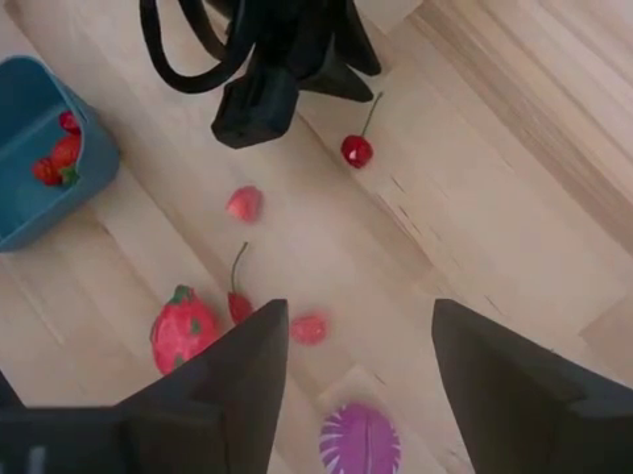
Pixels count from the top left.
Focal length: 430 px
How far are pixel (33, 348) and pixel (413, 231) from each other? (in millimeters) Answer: 332 millimeters
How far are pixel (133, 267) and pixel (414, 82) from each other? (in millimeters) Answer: 274 millimeters
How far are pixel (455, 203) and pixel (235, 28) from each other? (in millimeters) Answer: 197 millimeters
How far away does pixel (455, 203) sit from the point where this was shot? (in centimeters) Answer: 32.4 centimeters
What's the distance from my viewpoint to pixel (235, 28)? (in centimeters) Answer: 23.0 centimeters
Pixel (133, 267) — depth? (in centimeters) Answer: 35.8 centimeters
